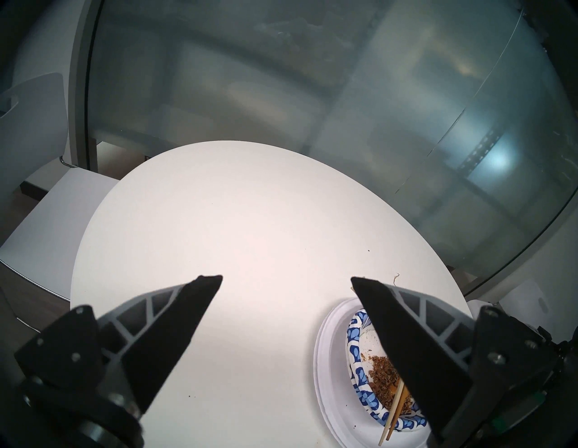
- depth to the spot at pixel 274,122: 817 millimetres
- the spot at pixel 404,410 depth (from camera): 243 millimetres
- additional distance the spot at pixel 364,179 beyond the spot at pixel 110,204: 655 millimetres
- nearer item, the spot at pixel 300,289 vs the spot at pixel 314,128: the spot at pixel 300,289
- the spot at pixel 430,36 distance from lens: 573 millimetres
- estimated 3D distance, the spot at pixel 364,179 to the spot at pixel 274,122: 464 millimetres
